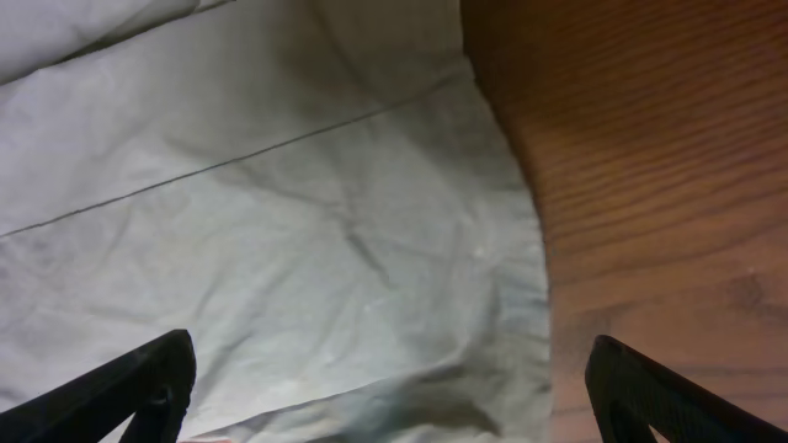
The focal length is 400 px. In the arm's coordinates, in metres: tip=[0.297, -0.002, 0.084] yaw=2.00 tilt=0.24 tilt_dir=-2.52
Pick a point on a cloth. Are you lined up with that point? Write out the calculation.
Cloth: pixel (264, 192)
Going straight down, the gripper lands at: (401, 253)
Error right in the picture ≈ -0.066 m
Error up in the picture ≈ 0.029 m
Picture right, in the arm's axes = (cos(yaw), sin(yaw)) = (cos(2.00), sin(2.00)) = (-0.416, 0.909)
Picture up, in the arm's axes = (-sin(yaw), cos(yaw)) = (-0.909, -0.416)
Move = error right × picture right + error up × picture up = -0.066 × (-0.416, 0.909) + 0.029 × (-0.909, -0.416) = (0.001, -0.072) m
New position = tip + move = (0.297, -0.002) + (0.001, -0.072) = (0.298, -0.074) m
Length of the move = √(0.001² + (-0.072)²) = 0.072 m
Lined up (within 0.02 m)? 0.072 ≥ 0.02, so no
